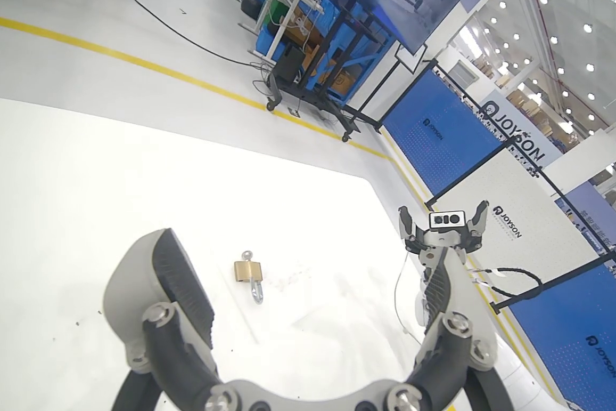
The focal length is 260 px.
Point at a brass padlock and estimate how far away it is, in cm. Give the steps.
Location: (247, 270)
Edge pixels: (236, 279), (262, 276)
Size in the image = sqrt((262 - 236)^2 + (279 - 276)^2) = 26 px
Physical size: about 4.5 cm
Depth = focal length * physical size / size in the image = 260 * 4.5 / 26 = 45.0 cm
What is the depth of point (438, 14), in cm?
215.8
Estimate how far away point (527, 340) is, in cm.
253.1
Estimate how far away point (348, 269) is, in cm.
59.6
